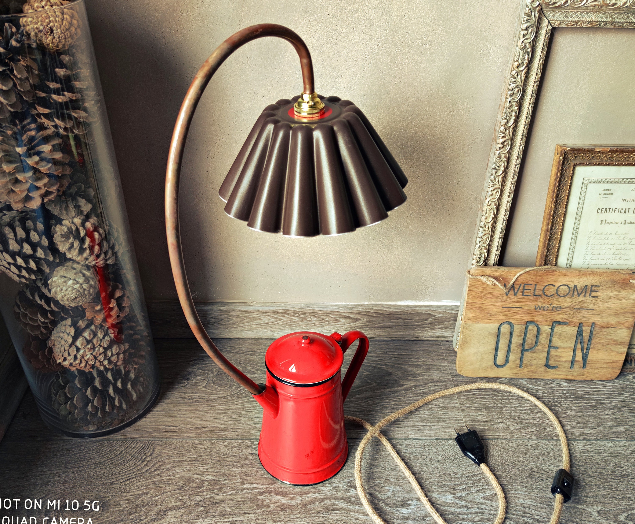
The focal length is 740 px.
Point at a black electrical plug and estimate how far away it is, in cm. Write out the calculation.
Pixel: (471, 445)
Edge pixels: (455, 428), (483, 463)
Size in pixels = sqrt((483 - 455)^2 + (463 - 428)^2) = 45 px
Actual size ≈ 6.3 cm
Distance = focal length * actual size / size in pixels = 740 * 6.3 / 45 = 103.6 cm
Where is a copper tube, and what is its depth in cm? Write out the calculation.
Pixel: (175, 175)
Edge pixels: (203, 348), (239, 31)
Size in pixels = sqrt((239 - 203)^2 + (348 - 31)^2) = 319 px
Actual size ≈ 34.6 cm
Distance = focal length * actual size / size in pixels = 740 * 34.6 / 319 = 80.3 cm
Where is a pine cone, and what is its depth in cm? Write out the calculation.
Pixel: (96, 396)
Edge pixels: (52, 403), (145, 389)
Size in pixels = sqrt((145 - 52)^2 + (403 - 389)^2) = 94 px
Actual size ≈ 13.2 cm
Distance = focal length * actual size / size in pixels = 740 * 13.2 / 94 = 103.9 cm
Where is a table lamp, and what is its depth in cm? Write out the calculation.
Pixel: (292, 198)
Edge pixels: (282, 26), (301, 483)
Size in pixels = sqrt((301 - 282)^2 + (483 - 26)^2) = 457 px
Actual size ≈ 51.0 cm
Distance = focal length * actual size / size in pixels = 740 * 51.0 / 457 = 82.6 cm
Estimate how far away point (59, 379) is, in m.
1.02
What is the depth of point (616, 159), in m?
1.05
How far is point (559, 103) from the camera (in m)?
1.03
